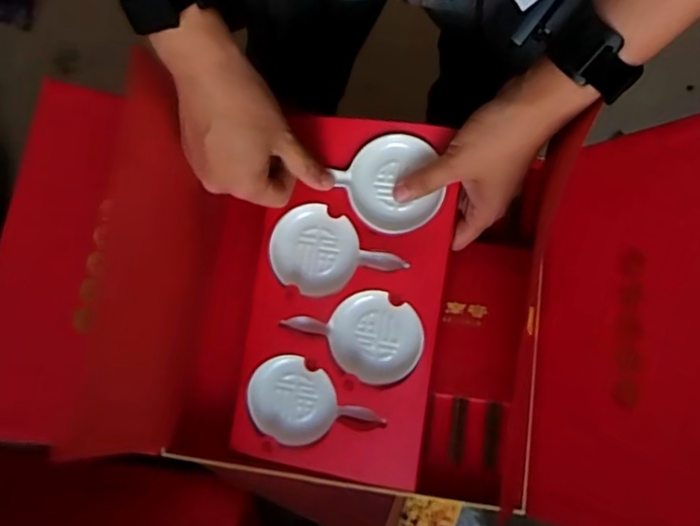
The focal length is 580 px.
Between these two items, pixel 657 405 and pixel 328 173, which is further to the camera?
pixel 328 173

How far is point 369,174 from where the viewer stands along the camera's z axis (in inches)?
17.76

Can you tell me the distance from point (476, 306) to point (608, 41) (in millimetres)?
223

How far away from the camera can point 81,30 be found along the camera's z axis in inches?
53.79

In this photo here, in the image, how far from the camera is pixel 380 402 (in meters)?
0.440

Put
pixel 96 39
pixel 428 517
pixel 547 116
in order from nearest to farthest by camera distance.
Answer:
pixel 547 116, pixel 428 517, pixel 96 39

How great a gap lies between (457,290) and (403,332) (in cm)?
7.0

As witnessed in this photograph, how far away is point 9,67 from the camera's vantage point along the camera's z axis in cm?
132.6

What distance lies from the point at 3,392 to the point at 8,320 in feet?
0.166

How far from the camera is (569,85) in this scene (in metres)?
0.363

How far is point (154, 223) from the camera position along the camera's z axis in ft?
1.407

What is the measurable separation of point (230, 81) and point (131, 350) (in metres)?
0.202

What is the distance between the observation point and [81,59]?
4.445 feet

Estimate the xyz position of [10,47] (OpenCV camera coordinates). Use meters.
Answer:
(-0.784, -0.497, 1.346)

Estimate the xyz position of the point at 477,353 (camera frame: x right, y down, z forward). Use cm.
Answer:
(10.4, 7.4, 47.8)

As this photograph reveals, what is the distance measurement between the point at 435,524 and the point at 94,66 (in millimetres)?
1265

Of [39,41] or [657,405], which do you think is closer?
[657,405]

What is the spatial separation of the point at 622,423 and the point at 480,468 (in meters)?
0.118

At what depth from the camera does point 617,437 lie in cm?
39.0

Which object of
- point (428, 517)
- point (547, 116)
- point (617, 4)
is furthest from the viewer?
point (428, 517)

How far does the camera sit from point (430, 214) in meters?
0.443

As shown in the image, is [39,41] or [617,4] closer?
[617,4]

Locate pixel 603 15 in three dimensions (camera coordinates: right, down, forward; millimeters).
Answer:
(148, -145, 341)
